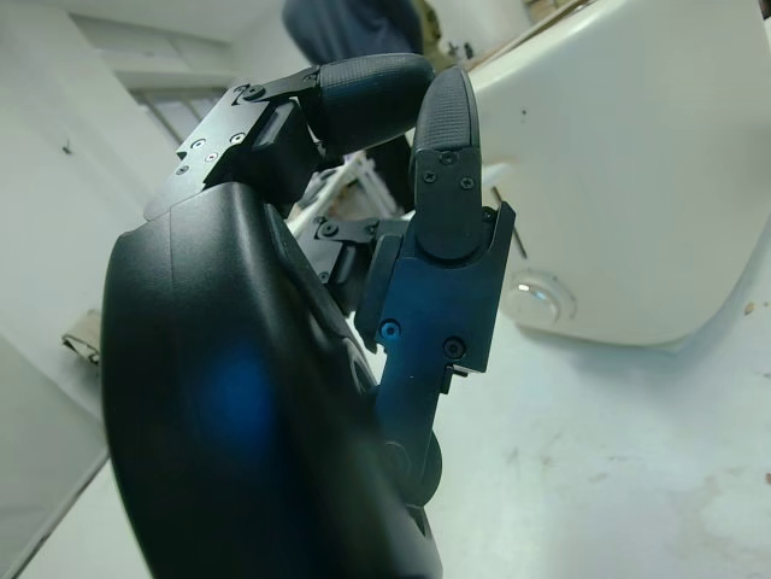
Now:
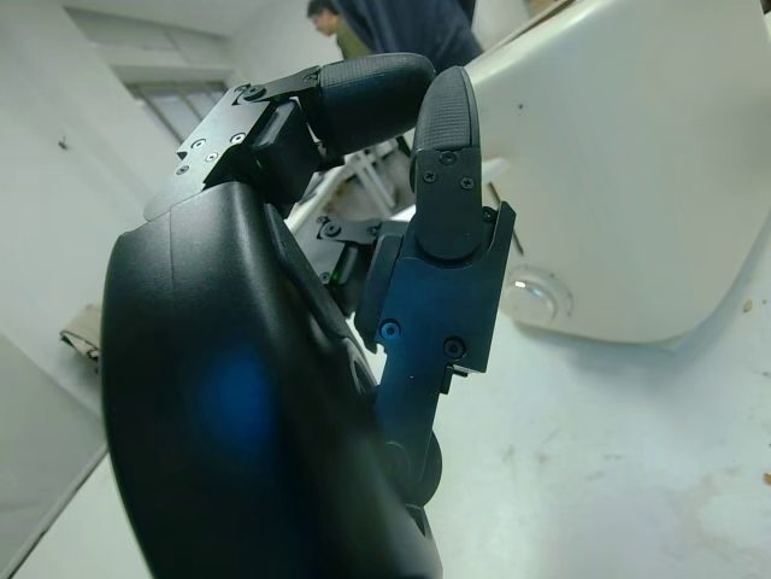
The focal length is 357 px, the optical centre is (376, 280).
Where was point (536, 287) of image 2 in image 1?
[540, 290]
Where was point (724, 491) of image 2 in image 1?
[727, 491]
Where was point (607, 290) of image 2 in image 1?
[610, 292]
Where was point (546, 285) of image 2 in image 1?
[549, 288]
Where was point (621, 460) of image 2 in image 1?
[624, 461]
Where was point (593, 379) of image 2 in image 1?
[596, 381]
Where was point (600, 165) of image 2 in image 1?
[602, 170]
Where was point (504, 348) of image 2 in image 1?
[507, 350]
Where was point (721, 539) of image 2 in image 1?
[724, 539]
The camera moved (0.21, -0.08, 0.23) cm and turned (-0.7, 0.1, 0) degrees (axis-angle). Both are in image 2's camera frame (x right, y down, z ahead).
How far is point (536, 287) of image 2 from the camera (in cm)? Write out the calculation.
In image 1: (540, 290)
Lens distortion: small
Corrected for the turn = (540, 290) rotated by (0.7, -0.1, 0) degrees = (539, 286)
Shift in x = 539 - 536 = 3 px, too small to triangulate
Depth by eye ≈ 19.4 cm
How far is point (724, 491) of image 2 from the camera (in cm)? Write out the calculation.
In image 1: (727, 491)
Lens distortion: too large to triangulate
Depth by eye ≈ 13.4 cm
